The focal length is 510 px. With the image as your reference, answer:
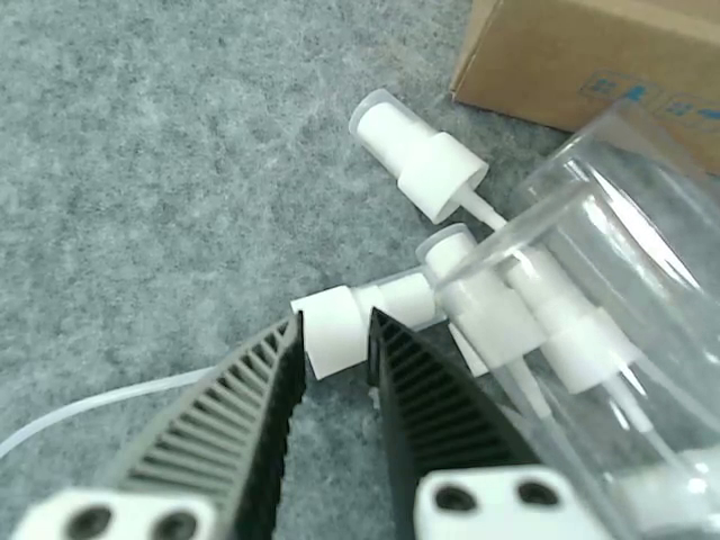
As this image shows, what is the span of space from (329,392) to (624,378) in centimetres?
8.8

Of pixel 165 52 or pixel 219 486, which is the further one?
pixel 165 52

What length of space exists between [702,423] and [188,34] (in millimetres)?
205

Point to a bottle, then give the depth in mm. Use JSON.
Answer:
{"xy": [630, 282], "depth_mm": 150}

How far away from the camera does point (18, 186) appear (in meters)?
0.170

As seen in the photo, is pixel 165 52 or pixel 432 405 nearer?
pixel 432 405

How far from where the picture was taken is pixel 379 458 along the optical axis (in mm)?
161

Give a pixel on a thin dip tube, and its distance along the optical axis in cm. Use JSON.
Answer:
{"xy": [79, 411], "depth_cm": 15.7}

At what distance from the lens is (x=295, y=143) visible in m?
0.174

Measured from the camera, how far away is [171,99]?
7.00 inches

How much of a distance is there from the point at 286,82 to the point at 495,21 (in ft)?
0.240

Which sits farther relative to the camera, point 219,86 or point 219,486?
point 219,86

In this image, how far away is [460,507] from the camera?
79 millimetres

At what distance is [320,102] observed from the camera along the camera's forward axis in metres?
0.177

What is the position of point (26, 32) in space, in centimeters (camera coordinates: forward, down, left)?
(18.1, -8.7, 12.0)

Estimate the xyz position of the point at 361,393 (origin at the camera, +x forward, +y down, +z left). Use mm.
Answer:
(165, 39, 0)

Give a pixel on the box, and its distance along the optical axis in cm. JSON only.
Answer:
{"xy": [596, 57], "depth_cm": 14.0}

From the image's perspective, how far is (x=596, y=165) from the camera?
0.511ft

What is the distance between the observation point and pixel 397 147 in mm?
159

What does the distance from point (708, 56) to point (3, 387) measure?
0.220 metres
